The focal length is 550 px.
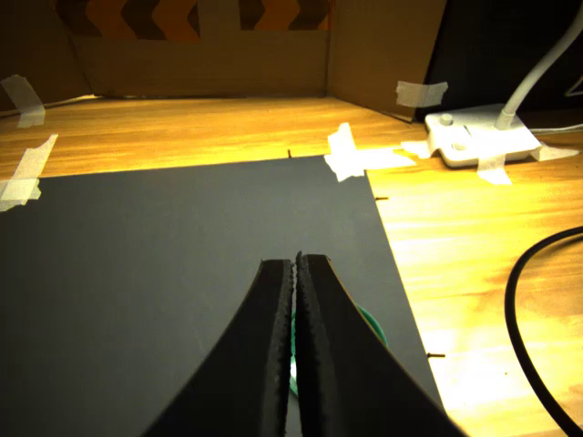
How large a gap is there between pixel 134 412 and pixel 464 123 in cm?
39.5

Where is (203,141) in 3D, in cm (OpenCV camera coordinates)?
(-9.1, -7.8, 56.5)

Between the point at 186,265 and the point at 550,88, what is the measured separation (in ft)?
1.284

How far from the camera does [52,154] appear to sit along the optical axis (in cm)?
56.3

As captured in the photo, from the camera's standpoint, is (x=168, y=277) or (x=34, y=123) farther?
(x=34, y=123)

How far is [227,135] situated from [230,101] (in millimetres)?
54

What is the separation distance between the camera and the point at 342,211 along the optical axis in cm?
49.6

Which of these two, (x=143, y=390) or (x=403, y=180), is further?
(x=403, y=180)

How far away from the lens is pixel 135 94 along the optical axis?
615 mm

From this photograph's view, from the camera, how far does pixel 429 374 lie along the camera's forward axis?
0.399 metres

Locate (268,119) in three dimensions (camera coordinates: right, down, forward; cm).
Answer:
(-2.5, -10.4, 58.1)

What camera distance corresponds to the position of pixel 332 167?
1.748 ft

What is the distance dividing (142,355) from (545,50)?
438 millimetres

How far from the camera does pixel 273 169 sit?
0.532m

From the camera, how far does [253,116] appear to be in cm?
58.7

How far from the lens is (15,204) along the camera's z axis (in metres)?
0.518

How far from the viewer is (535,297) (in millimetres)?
437

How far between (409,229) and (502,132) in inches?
5.82

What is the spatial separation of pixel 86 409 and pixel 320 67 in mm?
392

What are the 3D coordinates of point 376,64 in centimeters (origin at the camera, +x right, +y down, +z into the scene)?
(8.3, -15.1, 54.4)

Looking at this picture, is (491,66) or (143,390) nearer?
(143,390)
